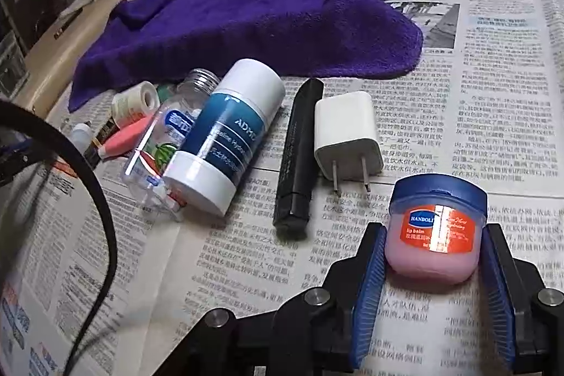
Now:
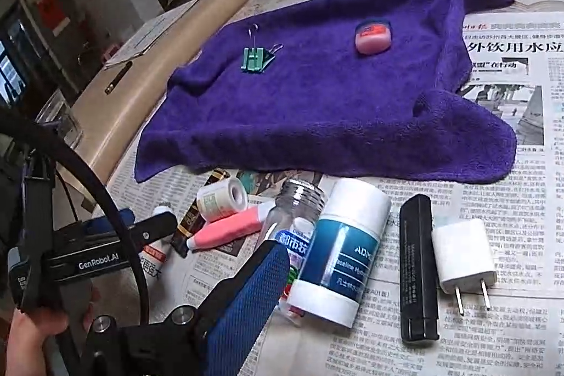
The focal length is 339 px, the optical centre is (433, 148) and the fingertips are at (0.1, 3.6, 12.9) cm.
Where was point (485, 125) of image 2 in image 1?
[390, 20]
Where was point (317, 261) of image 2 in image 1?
[198, 134]
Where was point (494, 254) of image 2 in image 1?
[385, 141]
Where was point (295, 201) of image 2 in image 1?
[195, 88]
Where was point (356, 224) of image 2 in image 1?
[242, 97]
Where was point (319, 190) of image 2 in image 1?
[218, 80]
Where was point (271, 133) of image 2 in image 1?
[186, 36]
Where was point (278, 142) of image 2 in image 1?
[192, 46]
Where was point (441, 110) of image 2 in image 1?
[344, 1]
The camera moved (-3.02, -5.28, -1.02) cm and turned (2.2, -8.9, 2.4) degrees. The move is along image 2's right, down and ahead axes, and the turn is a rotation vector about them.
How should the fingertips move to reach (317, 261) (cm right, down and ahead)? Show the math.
In image 1: (198, 134)
Lens distortion: too large to triangulate
Estimated depth: about 15.1 cm
Right of the camera: about -5.6 cm
Down from the camera: about 5.4 cm
Offset = (right, down, depth) - fingertips = (-5.6, 5.4, 15.1) - (0.1, 3.6, 12.9) = (-5.7, 1.8, 2.2) cm
Would closing now pinch that exact spot? no
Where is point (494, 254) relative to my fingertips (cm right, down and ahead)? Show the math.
In image 1: (385, 141)
Lens distortion: small
With the camera's turn undone = (385, 141) rotated by (-2.2, 8.9, -2.4) degrees = (438, 155)
Disparity in y = 155 - 254 = -99 px
Pixels from centre = 155 - 148 = 7 px
Depth = (focal length * move down - pixels from centre * move ahead) / disparity = (339 * (-5.28) - 7 * (-1.02)) / (-99) = (-1789.92 - (-7.14)) / (-99) = -1782.78 / (-99) = 18.0 cm
Right of the camera: about 3.4 cm
Down from the camera: about 5.9 cm
Offset = (right, down, depth) - fingertips = (3.4, 5.9, 18.0) - (0.1, 3.6, 12.9) = (3.3, 2.3, 5.1) cm
Would closing now pinch that exact spot? no
